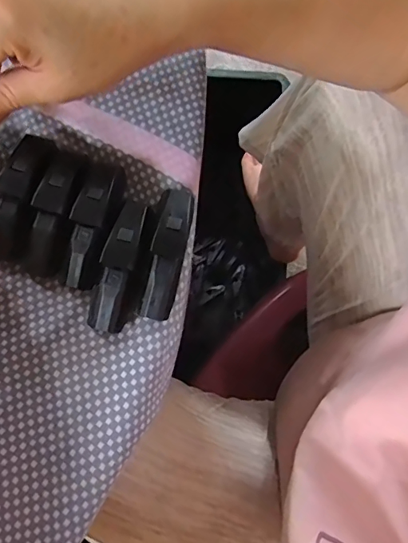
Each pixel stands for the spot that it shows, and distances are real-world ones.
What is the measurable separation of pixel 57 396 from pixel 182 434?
0.12 meters

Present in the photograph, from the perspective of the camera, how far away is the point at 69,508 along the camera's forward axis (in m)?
0.23

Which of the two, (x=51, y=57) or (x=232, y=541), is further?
(x=232, y=541)

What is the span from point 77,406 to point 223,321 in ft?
2.70

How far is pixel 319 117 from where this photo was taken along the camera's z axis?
38.3 cm

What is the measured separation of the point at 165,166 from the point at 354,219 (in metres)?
0.20

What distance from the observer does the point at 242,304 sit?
106.3 cm

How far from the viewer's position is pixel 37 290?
0.25 metres

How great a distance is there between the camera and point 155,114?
10.84 inches

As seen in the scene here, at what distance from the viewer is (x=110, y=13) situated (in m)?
0.20

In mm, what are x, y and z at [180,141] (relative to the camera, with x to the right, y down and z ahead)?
(-15, -78, 274)

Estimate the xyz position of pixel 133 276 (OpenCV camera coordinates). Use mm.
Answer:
(-38, 3, 244)

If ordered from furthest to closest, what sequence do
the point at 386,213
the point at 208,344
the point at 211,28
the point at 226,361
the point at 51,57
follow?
the point at 208,344 → the point at 226,361 → the point at 386,213 → the point at 211,28 → the point at 51,57

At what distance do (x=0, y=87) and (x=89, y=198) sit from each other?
0.235 ft

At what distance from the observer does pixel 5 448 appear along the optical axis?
23.6cm

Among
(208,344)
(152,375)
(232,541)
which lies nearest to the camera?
(152,375)

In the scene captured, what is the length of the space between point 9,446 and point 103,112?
0.20 meters

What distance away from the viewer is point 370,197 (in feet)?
1.27

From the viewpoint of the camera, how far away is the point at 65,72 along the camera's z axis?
212mm

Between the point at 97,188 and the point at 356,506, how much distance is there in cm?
22.1

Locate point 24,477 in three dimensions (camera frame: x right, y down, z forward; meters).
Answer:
(-0.093, 0.107, 0.236)

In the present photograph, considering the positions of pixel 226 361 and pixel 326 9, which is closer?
pixel 326 9

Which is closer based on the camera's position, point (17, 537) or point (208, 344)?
point (17, 537)
